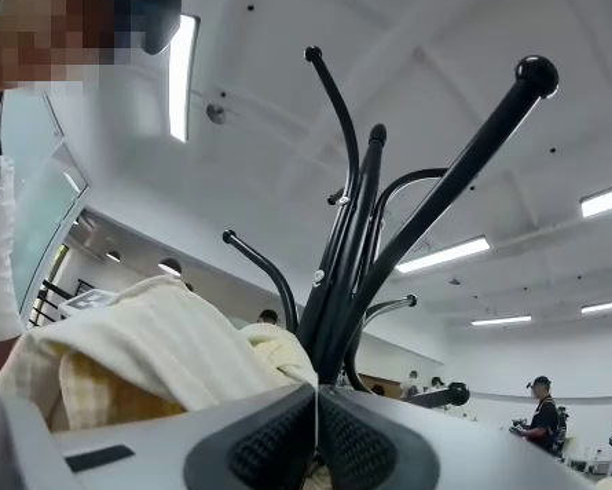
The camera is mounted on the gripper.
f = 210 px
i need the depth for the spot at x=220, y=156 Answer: 3.22 meters
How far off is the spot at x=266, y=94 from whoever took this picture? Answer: 2.33 meters
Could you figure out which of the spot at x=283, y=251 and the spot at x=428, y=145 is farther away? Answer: The spot at x=283, y=251
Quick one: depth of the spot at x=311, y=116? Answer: 2.41 meters
